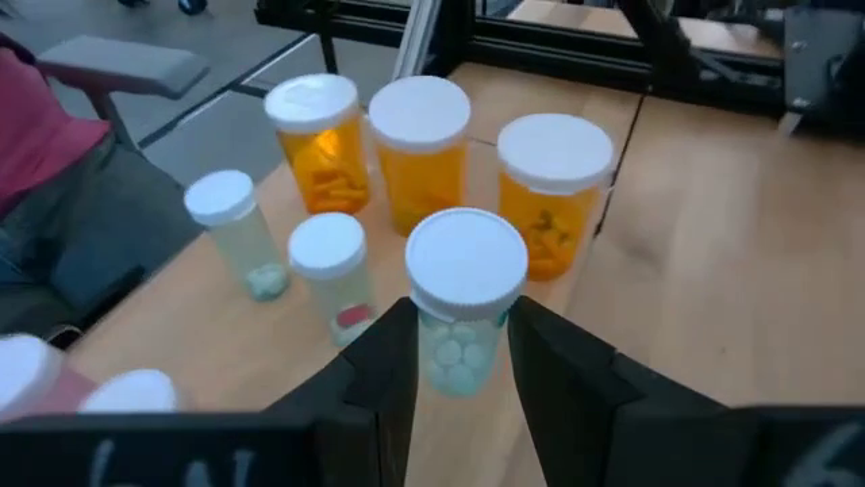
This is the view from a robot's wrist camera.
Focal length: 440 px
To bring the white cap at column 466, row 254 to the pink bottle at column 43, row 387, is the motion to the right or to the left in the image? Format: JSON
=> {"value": "left"}
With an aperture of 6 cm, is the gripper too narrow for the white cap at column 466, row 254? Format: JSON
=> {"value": false}
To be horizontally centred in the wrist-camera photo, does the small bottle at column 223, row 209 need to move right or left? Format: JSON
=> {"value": "right"}
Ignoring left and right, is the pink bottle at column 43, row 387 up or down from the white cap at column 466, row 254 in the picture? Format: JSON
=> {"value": "down"}
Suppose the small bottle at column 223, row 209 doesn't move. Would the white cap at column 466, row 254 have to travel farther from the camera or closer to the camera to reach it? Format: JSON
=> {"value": "farther"}
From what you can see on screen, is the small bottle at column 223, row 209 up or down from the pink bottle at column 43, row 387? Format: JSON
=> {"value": "up"}
